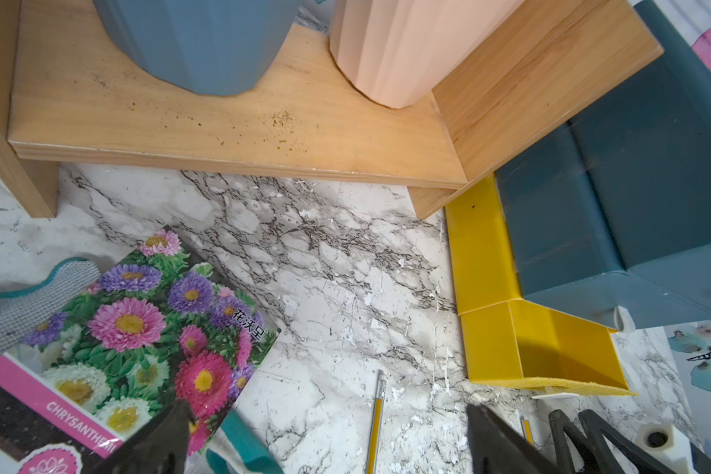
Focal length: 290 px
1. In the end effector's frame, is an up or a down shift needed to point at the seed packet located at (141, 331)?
down
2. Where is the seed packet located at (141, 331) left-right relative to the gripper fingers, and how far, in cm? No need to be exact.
11 cm to the left
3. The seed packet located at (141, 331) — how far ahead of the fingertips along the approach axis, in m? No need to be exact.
approximately 0.08 m
